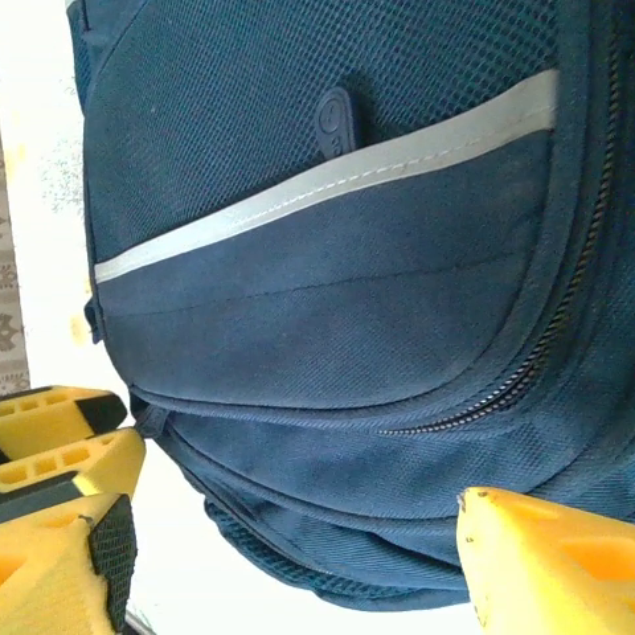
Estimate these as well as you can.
The lateral shift required before the jaws line up with the zipper at (517,384) is 0.055 m to the right.
The move that takes the tool tip to the bag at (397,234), in its own frame, is 0.027 m to the right, 0.035 m up and 0.060 m forward.
To be level with the zipper at (517,384), the gripper must still advance 0.037 m.
